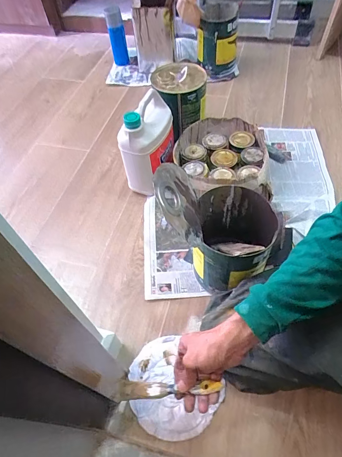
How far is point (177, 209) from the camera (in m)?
0.53
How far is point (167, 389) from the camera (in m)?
0.47
